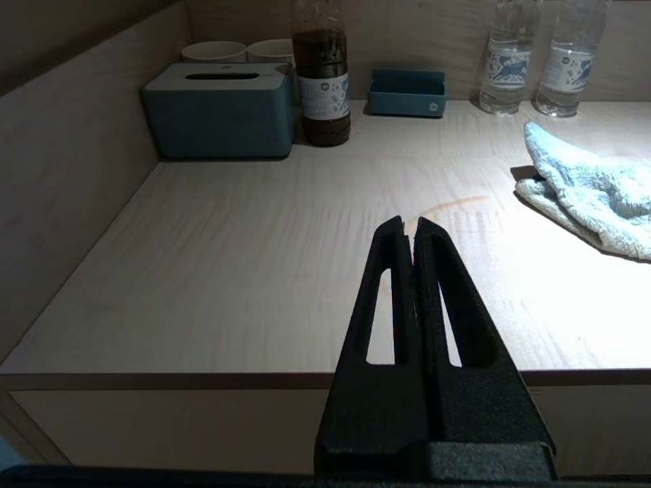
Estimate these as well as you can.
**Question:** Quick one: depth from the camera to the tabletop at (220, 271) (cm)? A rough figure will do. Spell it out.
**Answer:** Forty centimetres.

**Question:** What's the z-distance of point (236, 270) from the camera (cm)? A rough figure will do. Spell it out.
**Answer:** Forty centimetres.

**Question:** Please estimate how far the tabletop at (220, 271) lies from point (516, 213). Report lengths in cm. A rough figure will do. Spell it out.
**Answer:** Thirty centimetres.

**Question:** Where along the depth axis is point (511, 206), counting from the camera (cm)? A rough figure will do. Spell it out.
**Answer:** Forty-six centimetres.

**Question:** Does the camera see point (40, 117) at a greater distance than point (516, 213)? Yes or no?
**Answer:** No.

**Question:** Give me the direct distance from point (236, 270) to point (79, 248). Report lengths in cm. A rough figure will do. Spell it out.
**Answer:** Fifteen centimetres.

